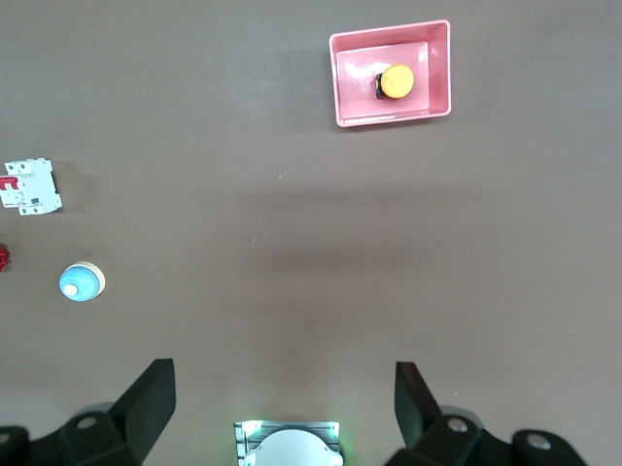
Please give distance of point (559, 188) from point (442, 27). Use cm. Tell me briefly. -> I get 30.1 centimeters.
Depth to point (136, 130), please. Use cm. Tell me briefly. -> Estimated at 55.3 centimeters.
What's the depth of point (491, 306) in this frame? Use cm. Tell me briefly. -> The depth is 62.0 centimeters.
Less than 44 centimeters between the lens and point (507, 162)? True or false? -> False.
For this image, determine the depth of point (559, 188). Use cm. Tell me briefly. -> 56.3 centimeters from the camera.
